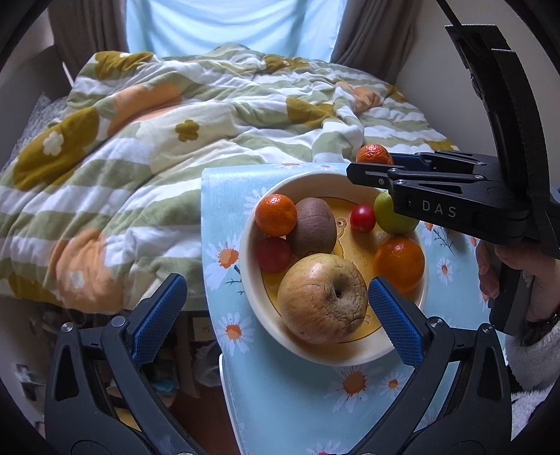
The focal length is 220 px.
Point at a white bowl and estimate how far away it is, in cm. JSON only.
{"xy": [370, 346], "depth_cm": 15.6}
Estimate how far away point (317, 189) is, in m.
0.243
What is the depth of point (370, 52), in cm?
101.1
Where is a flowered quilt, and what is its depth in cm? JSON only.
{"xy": [100, 201], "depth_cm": 38.7}
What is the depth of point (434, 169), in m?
0.151
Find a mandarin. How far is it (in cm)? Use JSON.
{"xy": [275, 210], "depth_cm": 17.7}
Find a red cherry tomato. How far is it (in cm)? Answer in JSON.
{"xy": [362, 217], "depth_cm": 22.1}
